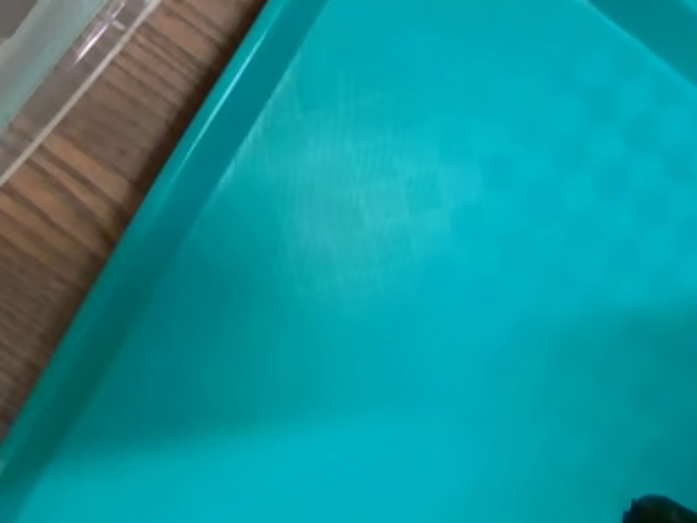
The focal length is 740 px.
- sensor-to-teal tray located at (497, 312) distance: 9.6 inches.
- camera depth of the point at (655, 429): 10.5 inches.
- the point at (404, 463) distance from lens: 9.5 inches.
